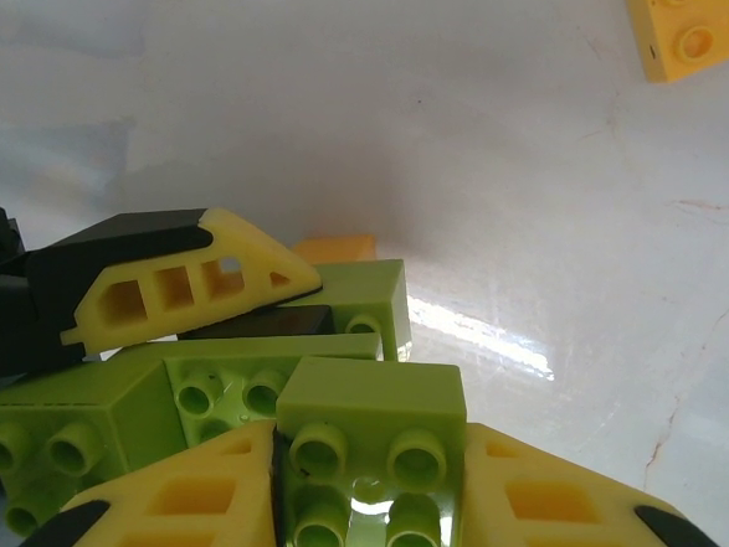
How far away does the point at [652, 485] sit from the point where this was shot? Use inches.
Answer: 8.4
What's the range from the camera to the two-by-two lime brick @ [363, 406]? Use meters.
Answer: 0.079
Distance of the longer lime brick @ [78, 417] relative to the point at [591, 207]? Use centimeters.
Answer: 17.1
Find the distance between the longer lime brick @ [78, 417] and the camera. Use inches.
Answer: 3.6
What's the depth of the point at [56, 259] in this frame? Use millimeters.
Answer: 100
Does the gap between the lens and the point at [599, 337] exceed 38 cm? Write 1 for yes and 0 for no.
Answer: 0
